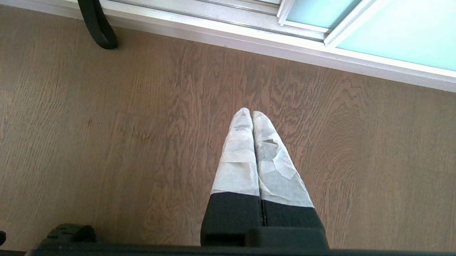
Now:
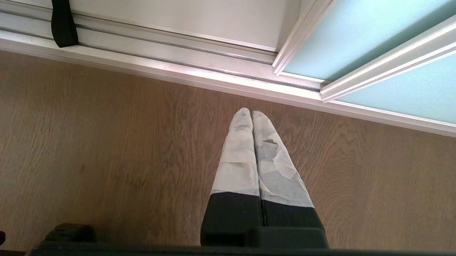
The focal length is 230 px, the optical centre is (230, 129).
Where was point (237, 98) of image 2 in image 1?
[241, 53]
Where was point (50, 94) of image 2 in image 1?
[57, 49]
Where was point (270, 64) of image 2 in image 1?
[275, 15]
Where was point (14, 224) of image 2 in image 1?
[22, 176]
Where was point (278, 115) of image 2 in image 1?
[282, 70]
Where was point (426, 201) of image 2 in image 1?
[428, 155]
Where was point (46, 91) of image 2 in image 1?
[53, 47]
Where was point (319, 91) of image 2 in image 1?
[323, 42]
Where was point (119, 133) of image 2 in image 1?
[125, 88]
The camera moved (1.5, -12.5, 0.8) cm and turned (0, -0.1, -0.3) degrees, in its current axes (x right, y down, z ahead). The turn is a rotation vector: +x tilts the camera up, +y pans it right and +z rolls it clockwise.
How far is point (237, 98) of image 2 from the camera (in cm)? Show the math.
In image 1: (241, 53)
Lens distortion: small
Without the rotation = (241, 53) rotated by (0, 0.1, 0.3) degrees = (242, 53)
Parallax in y = 53 − 98 = -45 px
Pixels from centre = 53 − 129 = -76 px
Depth = (focal length × move down − pixels from centre × move ahead) / parallax = (230 × (-12.5) − (-76) × 0.8) / (-45) = (-2875 − (-60.8)) / (-45) = -2814.2 / (-45) = 62.5 cm
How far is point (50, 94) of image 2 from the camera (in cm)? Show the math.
In image 1: (57, 49)
Lens distortion: small
Without the rotation = (57, 49) rotated by (0, 0.1, 0.3) degrees = (58, 48)
Parallax in y = 48 − 94 = -46 px
Pixels from centre = 48 − 129 = -81 px
Depth = (focal length × move down − pixels from centre × move ahead) / parallax = (230 × (-12.5) − (-81) × 0.8) / (-46) = (-2875 − (-64.8)) / (-46) = -2810.2 / (-46) = 61.1 cm
